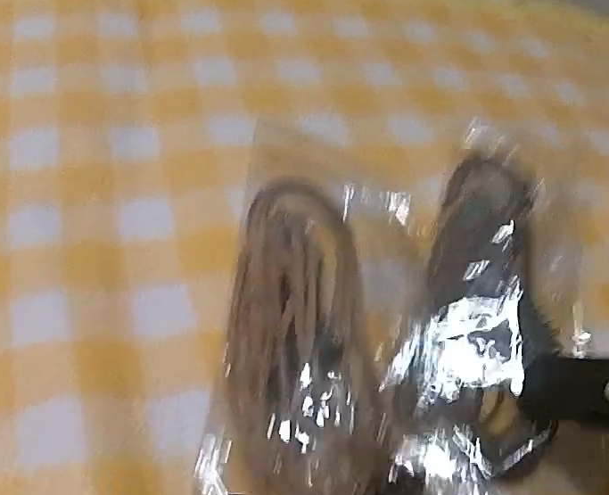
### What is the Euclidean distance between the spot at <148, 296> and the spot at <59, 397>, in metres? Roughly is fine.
Looks like 0.04m.

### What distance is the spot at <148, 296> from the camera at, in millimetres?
Depth: 201mm.

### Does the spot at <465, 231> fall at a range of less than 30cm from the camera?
Yes.

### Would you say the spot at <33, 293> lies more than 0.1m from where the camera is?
Yes.

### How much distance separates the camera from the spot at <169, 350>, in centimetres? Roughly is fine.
About 19cm.

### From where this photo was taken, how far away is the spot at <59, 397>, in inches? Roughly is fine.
Its depth is about 7in.

